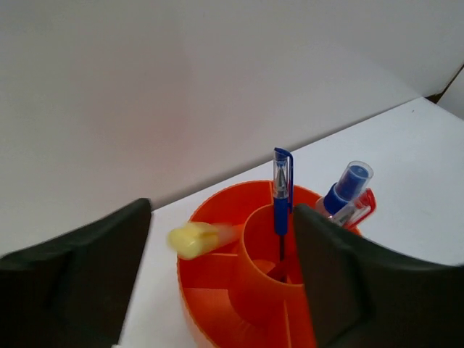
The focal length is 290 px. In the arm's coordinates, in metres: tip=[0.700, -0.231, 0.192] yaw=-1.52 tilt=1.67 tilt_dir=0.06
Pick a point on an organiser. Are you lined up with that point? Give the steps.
Organiser: pixel (211, 305)
Where the gripper would land if it went straight down: (210, 299)
Offset right in the picture ≈ 0.002 m
Offset up in the picture ≈ -0.004 m
Picture right, in the arm's axes = (cos(yaw), sin(yaw)) = (cos(-1.52), sin(-1.52)) = (0.051, -0.999)
Picture up, in the arm's axes = (-sin(yaw), cos(yaw)) = (0.999, 0.051)
Move = offset right * picture right + offset up * picture up = 0.002 * (0.051, -0.999) + (-0.004) * (0.999, 0.051) = (-0.004, -0.002) m
New position = tip + move = (0.700, -0.231) + (-0.004, -0.002) = (0.696, -0.233) m
Distance to move = sqrt((-0.004)^2 + (-0.002)^2) = 0.004 m
Lined up (within 0.02 m)? 0.004 < 0.02, so yes
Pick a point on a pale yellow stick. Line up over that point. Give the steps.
Pale yellow stick: pixel (192, 240)
Where the gripper would land if it went straight down: (210, 299)
Offset right in the picture ≈ -0.015 m
Offset up in the picture ≈ 0.008 m
Picture right, in the arm's axes = (cos(yaw), sin(yaw)) = (cos(-1.52), sin(-1.52)) = (0.051, -0.999)
Picture up, in the arm's axes = (-sin(yaw), cos(yaw)) = (0.999, 0.051)
Move = offset right * picture right + offset up * picture up = -0.015 * (0.051, -0.999) + 0.008 * (0.999, 0.051) = (0.007, 0.015) m
New position = tip + move = (0.700, -0.231) + (0.007, 0.015) = (0.707, -0.216) m
Distance to move = sqrt(0.007^2 + 0.015^2) = 0.017 m
Lined up before the move (within 0.02 m)? 0.017 < 0.02, so yes
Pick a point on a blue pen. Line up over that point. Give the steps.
Blue pen: pixel (282, 196)
Where the gripper would land if it went straight down: (210, 299)
Offset right in the picture ≈ 0.044 m
Offset up in the picture ≈ 0.036 m
Picture right, in the arm's axes = (cos(yaw), sin(yaw)) = (cos(-1.52), sin(-1.52)) = (0.051, -0.999)
Picture up, in the arm's axes = (-sin(yaw), cos(yaw)) = (0.999, 0.051)
Move = offset right * picture right + offset up * picture up = 0.044 * (0.051, -0.999) + 0.036 * (0.999, 0.051) = (0.038, -0.042) m
New position = tip + move = (0.700, -0.231) + (0.038, -0.042) = (0.738, -0.273) m
Distance to move = sqrt(0.038^2 + (-0.042)^2) = 0.057 m
Lined up before the move (within 0.02 m)? 0.057 >= 0.02, so no
